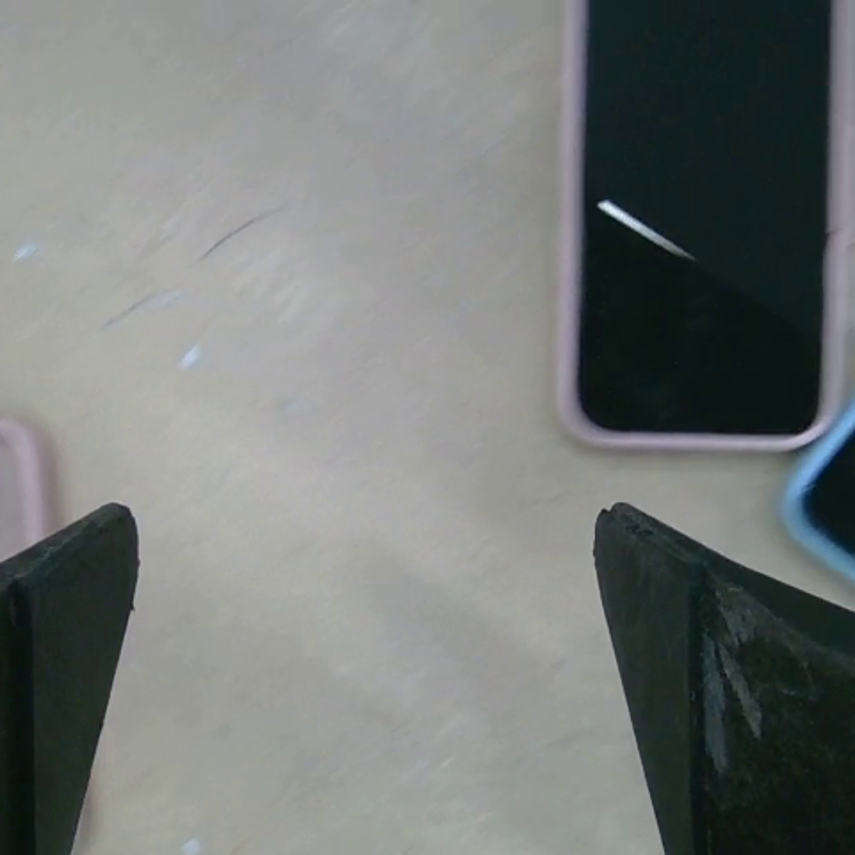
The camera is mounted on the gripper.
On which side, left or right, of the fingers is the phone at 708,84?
Right
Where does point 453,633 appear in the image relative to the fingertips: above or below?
Below
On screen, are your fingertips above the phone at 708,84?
No
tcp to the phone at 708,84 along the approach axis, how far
About 13.1 centimeters
